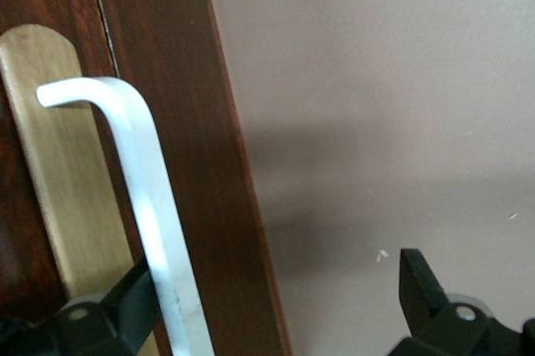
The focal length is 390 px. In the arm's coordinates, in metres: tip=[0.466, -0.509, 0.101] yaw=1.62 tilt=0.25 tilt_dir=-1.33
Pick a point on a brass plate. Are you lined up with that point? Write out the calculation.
Brass plate: pixel (44, 180)
Spot straight below the gripper: (334, 190)
Error right in the image ≈ -0.067 m
Error up in the image ≈ 0.049 m
Image right, in the arm's axes = (cos(yaw), sin(yaw)) = (cos(1.62), sin(1.62)) = (-0.049, 0.999)
Image up, in the arm's axes = (-sin(yaw), cos(yaw)) = (-0.999, -0.049)
Move = error right × image right + error up × image up = -0.067 × (-0.049, 0.999) + 0.049 × (-0.999, -0.049) = (-0.046, -0.069) m
Target = tip + move = (0.466, -0.509) + (-0.046, -0.069) = (0.420, -0.578) m
Length of the move = √((-0.046)² + (-0.069)²) = 0.083 m
Lined up (within 0.02 m)? 0.083 ≥ 0.02, so no
